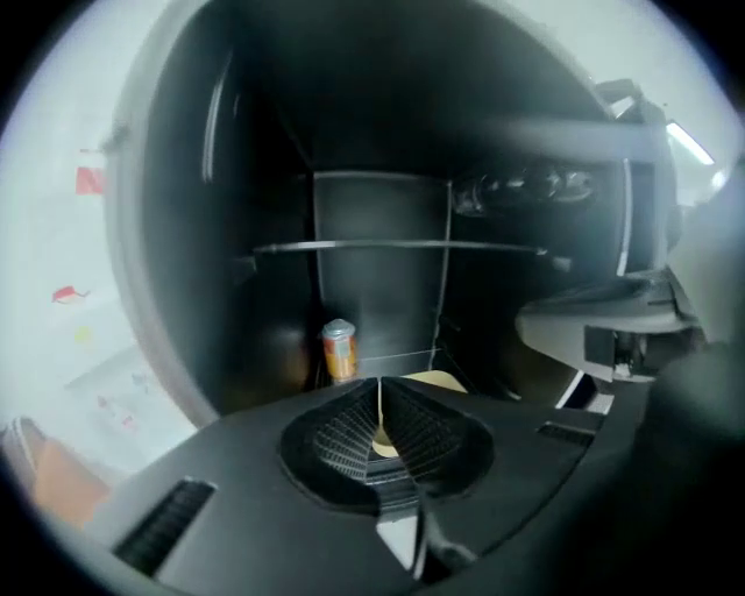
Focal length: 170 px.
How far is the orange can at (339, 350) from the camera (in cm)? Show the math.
Actual size: about 6.0 cm
Edges: (323, 353), (355, 348)
Size in pixels = sqrt((355 - 323)^2 + (353 - 348)^2) = 32 px
Depth = focal length * actual size / size in pixels = 170 * 6.0 / 32 = 31.9 cm
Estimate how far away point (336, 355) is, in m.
0.304
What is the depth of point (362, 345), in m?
0.404
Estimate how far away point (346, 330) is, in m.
0.307
